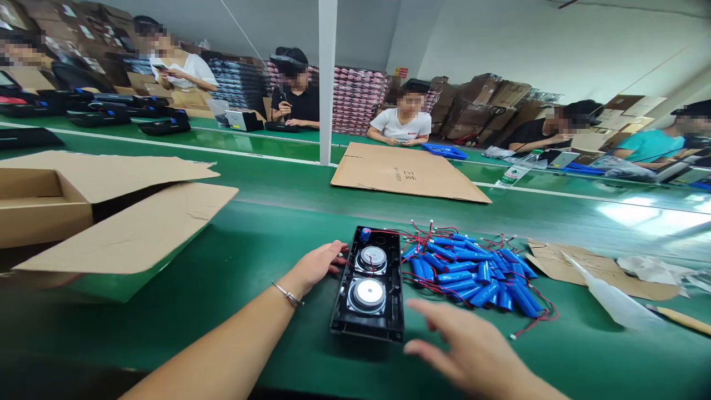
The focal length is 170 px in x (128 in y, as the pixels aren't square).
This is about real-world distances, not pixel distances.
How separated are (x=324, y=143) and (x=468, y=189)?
655mm

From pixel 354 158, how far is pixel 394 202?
474 mm

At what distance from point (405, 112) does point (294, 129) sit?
802 millimetres

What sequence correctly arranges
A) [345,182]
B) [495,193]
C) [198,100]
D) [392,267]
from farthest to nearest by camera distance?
[198,100] → [495,193] → [345,182] → [392,267]

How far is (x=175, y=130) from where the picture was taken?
106.9cm

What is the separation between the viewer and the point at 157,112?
119.4 centimetres

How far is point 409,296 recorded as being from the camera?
32.5 cm

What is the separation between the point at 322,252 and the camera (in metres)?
0.297

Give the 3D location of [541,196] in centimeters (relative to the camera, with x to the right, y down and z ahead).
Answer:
(97.7, -2.9, 91.5)

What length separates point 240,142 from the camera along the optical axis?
50.61 inches

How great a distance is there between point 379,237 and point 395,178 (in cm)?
45.2

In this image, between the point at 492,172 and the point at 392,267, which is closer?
the point at 392,267

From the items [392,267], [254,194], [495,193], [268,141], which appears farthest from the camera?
[268,141]

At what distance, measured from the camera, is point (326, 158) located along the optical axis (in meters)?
0.781

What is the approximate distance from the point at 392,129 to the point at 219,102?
120.0 cm

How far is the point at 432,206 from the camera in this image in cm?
60.6

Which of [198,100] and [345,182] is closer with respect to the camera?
[345,182]

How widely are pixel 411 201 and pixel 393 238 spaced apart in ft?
0.886

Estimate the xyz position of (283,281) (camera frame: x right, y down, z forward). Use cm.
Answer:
(-10.6, 15.9, 25.7)

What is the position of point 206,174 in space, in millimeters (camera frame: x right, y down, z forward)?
(-306, -70, 358)

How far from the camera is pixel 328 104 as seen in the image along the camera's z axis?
0.623m

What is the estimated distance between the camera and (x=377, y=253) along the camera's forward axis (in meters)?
0.343
